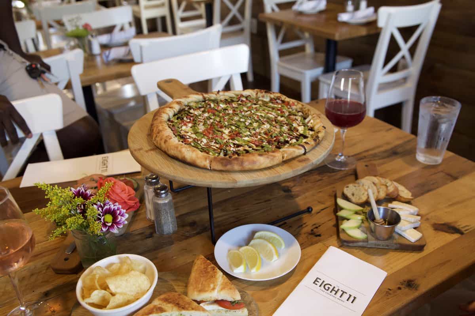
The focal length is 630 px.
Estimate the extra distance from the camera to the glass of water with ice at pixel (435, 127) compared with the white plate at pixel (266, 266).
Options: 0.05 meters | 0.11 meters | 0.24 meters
0.24 meters

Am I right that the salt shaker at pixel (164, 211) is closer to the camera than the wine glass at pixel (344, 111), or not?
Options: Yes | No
Yes

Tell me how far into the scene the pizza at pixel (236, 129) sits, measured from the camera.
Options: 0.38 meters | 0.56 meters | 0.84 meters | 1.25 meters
1.25 meters

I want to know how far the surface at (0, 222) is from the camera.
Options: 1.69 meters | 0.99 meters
0.99 meters

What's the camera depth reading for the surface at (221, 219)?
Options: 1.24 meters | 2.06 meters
1.24 meters

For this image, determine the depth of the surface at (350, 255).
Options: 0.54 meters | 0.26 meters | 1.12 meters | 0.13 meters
1.12 meters

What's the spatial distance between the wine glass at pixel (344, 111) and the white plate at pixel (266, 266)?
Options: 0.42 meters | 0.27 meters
0.42 meters

